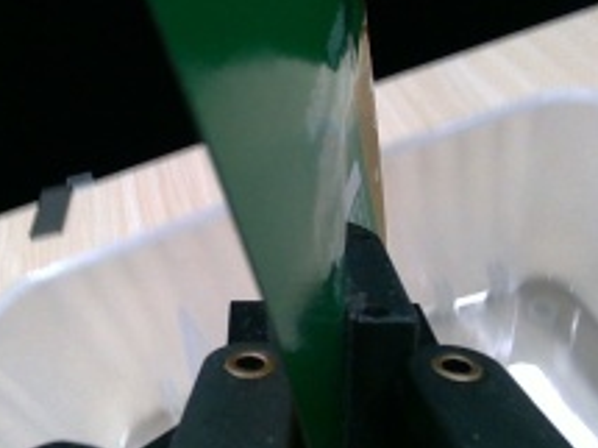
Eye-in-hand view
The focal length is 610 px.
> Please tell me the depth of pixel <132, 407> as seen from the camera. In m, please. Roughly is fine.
0.26 meters.
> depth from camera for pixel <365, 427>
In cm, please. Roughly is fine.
8 centimeters.
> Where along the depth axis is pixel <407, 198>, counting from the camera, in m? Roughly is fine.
0.23 meters.
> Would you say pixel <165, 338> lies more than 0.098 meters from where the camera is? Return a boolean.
True
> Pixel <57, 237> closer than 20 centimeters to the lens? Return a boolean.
False
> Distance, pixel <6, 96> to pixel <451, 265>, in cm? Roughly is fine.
71 centimeters.
